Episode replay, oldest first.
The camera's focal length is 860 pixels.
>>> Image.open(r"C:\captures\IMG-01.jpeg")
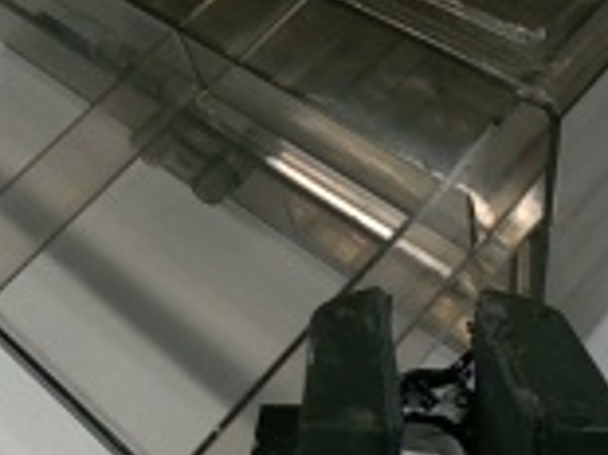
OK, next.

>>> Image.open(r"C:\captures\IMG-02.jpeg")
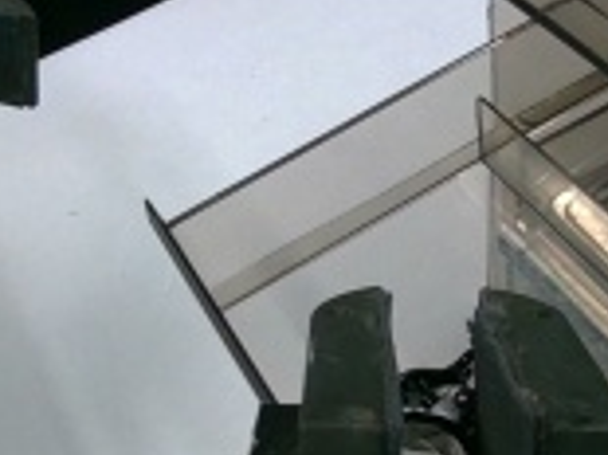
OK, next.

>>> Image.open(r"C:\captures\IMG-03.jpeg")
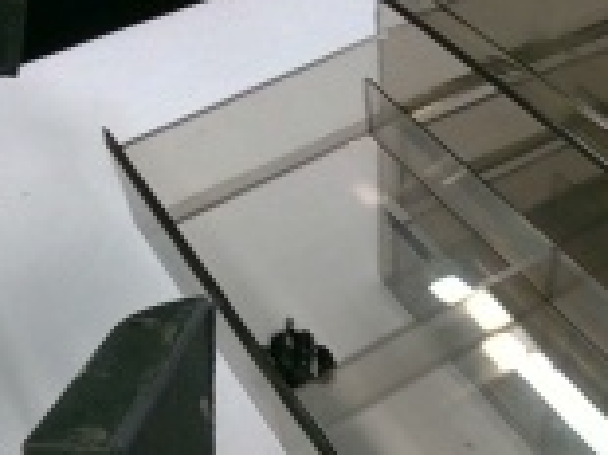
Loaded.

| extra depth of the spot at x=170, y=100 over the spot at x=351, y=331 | 0.10 m |
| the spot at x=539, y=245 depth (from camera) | 0.18 m |
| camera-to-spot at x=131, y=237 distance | 0.31 m |
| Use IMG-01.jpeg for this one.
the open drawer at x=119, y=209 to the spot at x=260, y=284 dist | 0.06 m |
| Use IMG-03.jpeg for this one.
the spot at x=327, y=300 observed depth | 0.28 m |
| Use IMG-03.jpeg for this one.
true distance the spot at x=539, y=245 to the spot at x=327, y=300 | 0.12 m |
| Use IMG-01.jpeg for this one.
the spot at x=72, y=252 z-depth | 0.27 m |
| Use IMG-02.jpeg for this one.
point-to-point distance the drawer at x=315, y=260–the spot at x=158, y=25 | 0.21 m |
